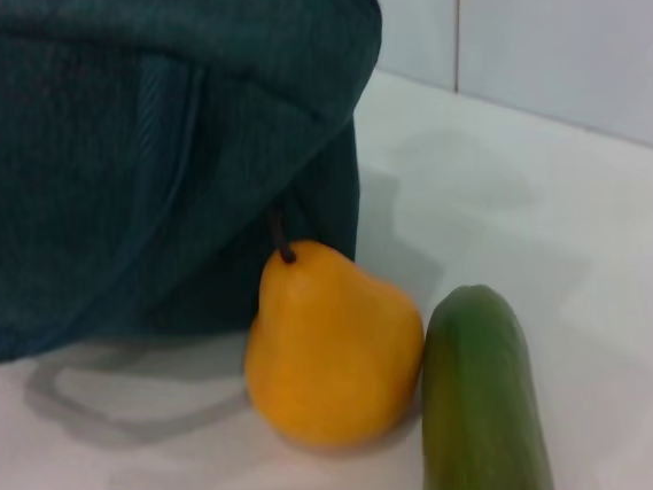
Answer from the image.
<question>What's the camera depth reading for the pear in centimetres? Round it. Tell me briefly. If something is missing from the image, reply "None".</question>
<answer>From where the picture was taken, the pear is about 25 cm away.</answer>
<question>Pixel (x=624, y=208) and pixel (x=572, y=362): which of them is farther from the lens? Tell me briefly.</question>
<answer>Of pixel (x=624, y=208) and pixel (x=572, y=362), the more distant from the viewpoint is pixel (x=624, y=208).</answer>
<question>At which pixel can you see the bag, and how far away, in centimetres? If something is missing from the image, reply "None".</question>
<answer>(x=138, y=132), 19 cm</answer>
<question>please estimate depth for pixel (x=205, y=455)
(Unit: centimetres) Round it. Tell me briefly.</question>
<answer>Along the camera's viewing axis, pixel (x=205, y=455) is 27 cm out.</answer>
